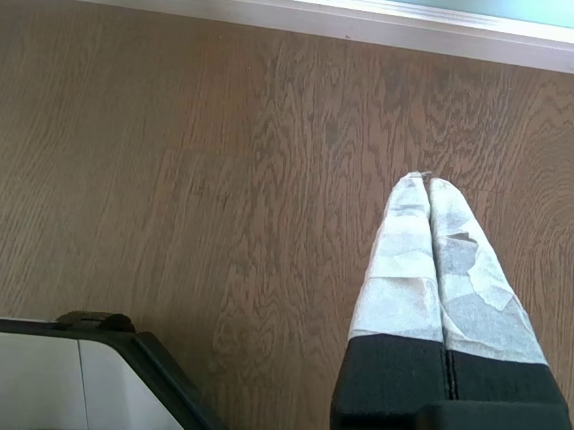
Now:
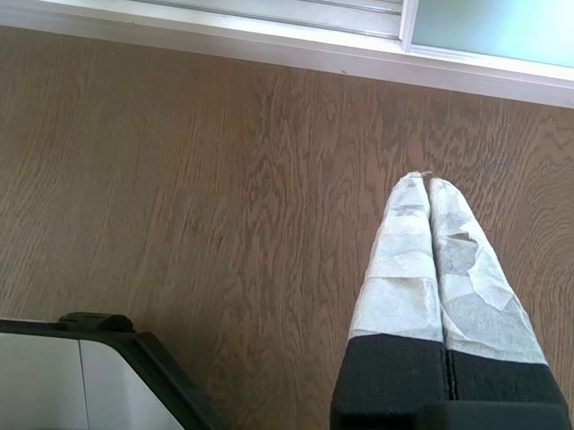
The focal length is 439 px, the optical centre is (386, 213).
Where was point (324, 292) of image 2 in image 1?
[328, 250]
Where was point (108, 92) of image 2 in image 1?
[115, 56]
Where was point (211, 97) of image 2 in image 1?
[217, 61]
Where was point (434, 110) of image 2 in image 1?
[437, 74]
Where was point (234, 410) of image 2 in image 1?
[240, 364]
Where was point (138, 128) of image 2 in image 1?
[145, 91]
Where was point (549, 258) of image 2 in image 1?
[549, 218]
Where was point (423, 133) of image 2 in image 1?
[425, 96]
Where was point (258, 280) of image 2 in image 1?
[263, 238]
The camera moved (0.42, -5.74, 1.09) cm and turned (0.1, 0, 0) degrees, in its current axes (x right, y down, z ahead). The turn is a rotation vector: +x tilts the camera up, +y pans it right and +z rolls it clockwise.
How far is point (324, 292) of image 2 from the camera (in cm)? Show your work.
Match in image 1: (328, 250)
Lens distortion: small
Without the rotation = (328, 250) rotated by (-0.1, 0, 0) degrees = (328, 251)
Disparity in y = 251 - 292 = -41 px
Pixels from centre = 251 - 213 = 38 px
Depth = (focal length * move down - pixels from centre * move ahead) / disparity = (439 * (-5.74) - 38 * 1.09) / (-41) = (-2519.86 - 41.42) / (-41) = -2561.28 / (-41) = 62.5 cm
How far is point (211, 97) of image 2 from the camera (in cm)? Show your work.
Match in image 1: (217, 61)
Lens distortion: small
Without the rotation = (217, 61) rotated by (-0.1, 0, 0) degrees = (217, 62)
Disparity in y = 62 - 97 = -35 px
Pixels from centre = 62 - 213 = -151 px
Depth = (focal length * move down - pixels from centre * move ahead) / disparity = (439 * (-5.74) - (-151) * 1.09) / (-35) = (-2519.86 - (-164.59)) / (-35) = -2355.27 / (-35) = 67.3 cm
